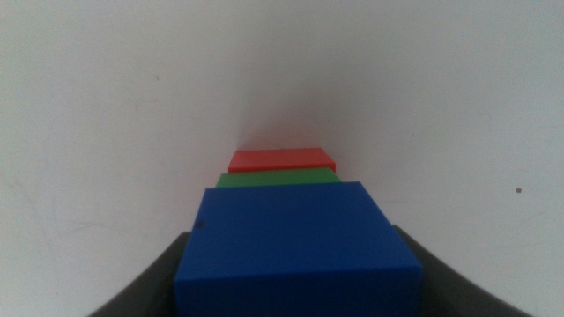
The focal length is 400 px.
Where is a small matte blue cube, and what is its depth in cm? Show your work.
Position in the image: (296, 252)
Edges: (185, 251), (407, 248)
Size in the image = sqrt((407 - 185)^2 + (251 - 248)^2) = 222 px
Real size ≈ 5.6 cm
Depth = focal length * real size / size in the image = 400 * 5.6 / 222 = 10.1 cm
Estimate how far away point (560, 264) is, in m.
0.260
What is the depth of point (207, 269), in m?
0.097
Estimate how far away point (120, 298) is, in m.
0.083
